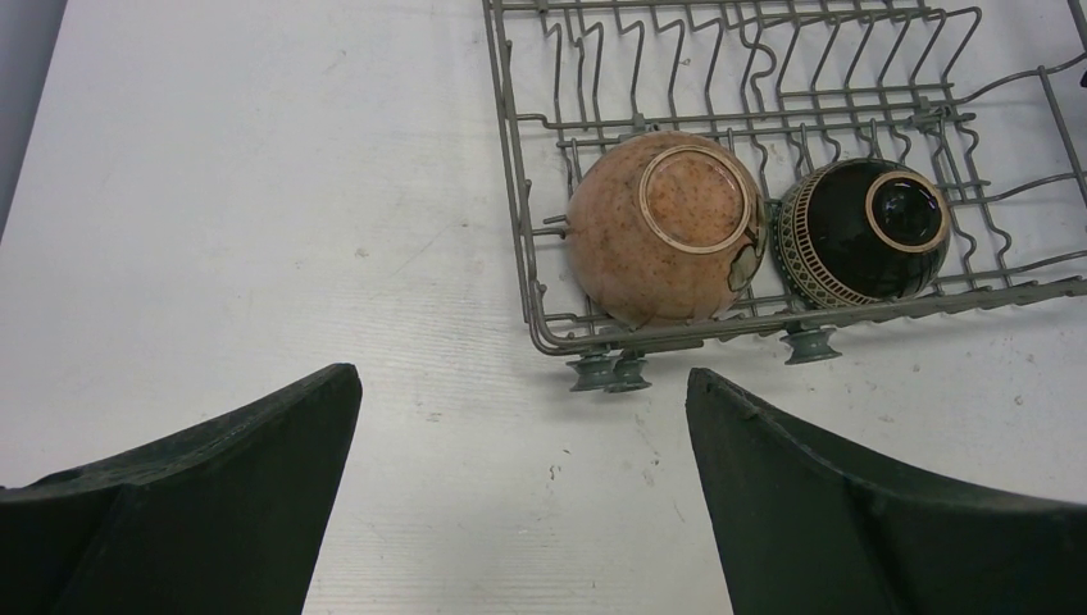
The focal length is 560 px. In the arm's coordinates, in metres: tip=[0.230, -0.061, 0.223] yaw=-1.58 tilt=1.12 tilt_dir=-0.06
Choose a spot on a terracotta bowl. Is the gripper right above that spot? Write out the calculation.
Terracotta bowl: at (665, 236)
Spot straight below the gripper: (501, 416)
Error right in the picture ≈ 0.089 m
Error up in the picture ≈ 0.098 m
Picture right, in the arm's axes = (cos(yaw), sin(yaw)) = (cos(-1.58), sin(-1.58)) = (-0.009, -1.000)
Picture up, in the arm's axes = (-sin(yaw), cos(yaw)) = (1.000, -0.009)
Move = error right × picture right + error up × picture up = 0.089 × (-0.009, -1.000) + 0.098 × (1.000, -0.009) = (0.097, -0.090) m
Goal = tip + move = (0.230, -0.061) + (0.097, -0.090) = (0.327, -0.151) m
Length of the move = √(0.097² + (-0.090)²) = 0.132 m
Lined up (within 0.02 m)? 0.132 ≥ 0.02, so no
